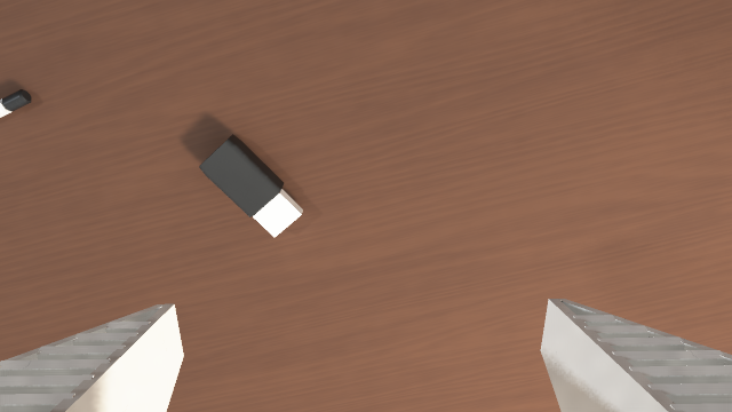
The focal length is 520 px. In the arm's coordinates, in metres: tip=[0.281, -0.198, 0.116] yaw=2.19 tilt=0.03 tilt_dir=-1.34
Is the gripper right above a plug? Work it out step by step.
Plug: pixel (251, 185)
Going straight down, the gripper lands at: (368, 124)
Gap right in the picture ≈ -0.065 m
Gap up in the picture ≈ -0.030 m
Picture right, in the arm's axes = (cos(yaw), sin(yaw)) = (cos(2.19), sin(2.19)) = (-0.580, 0.814)
Picture up, in the arm's axes = (-sin(yaw), cos(yaw)) = (-0.814, -0.580)
Move = gap right × picture right + gap up × picture up = -0.065 × (-0.580, 0.814) + (-0.030) × (-0.814, -0.580) = (0.062, -0.036) m
Goal = tip + move = (0.281, -0.198) + (0.062, -0.036) = (0.343, -0.234) m
Distance to move = √(0.062² + (-0.036)²) = 0.072 m
Lined up (within 0.02 m)? 0.072 ≥ 0.02, so no
